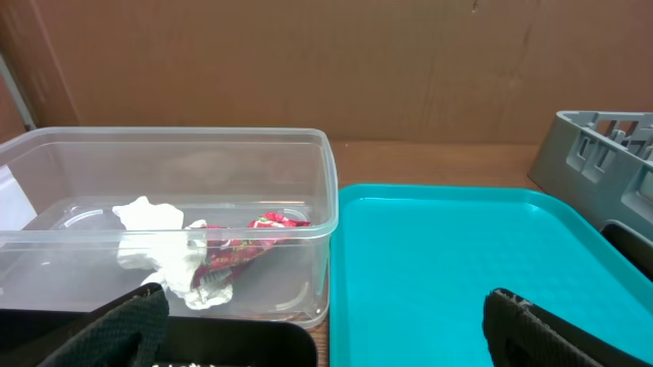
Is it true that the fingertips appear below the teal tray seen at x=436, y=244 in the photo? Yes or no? yes
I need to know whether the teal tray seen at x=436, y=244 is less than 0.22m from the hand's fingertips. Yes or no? no
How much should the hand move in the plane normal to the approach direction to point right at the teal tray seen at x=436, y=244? 0.121m right, 0.151m down
